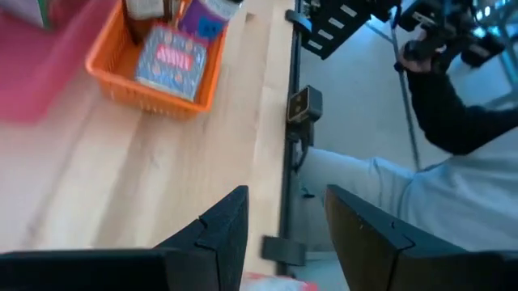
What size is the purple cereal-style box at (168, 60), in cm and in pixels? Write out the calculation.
Real span ≈ 6.3 cm
Edges: (142, 51), (203, 72)
Apparent span = sqrt((203 - 142)^2 + (72 - 51)^2) = 65 px
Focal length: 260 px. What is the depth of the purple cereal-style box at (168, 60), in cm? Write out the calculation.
Distance = focal length * real span / apparent span = 260 * 6.3 / 65 = 25.2 cm
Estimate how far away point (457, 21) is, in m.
0.50
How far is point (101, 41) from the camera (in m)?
0.24
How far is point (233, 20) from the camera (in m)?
0.41
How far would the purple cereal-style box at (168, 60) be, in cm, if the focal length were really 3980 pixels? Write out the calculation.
Distance = focal length * real span / apparent span = 3980 * 6.3 / 65 = 385.8 cm
